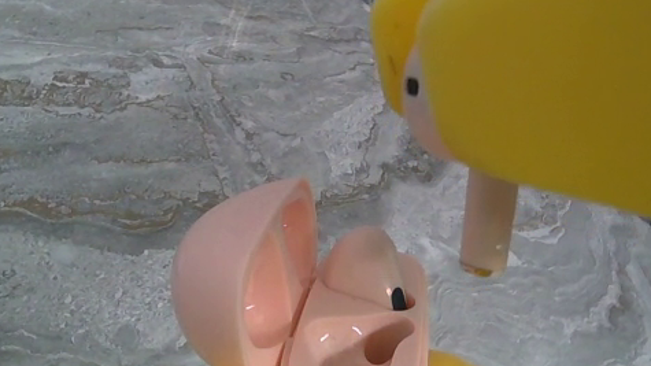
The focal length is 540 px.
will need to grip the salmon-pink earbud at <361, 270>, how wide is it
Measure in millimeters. around 12 mm
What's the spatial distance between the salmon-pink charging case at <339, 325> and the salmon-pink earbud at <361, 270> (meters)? around 0.011 m
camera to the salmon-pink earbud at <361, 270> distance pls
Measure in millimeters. around 88 mm
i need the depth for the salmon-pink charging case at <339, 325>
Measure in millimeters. around 81 mm
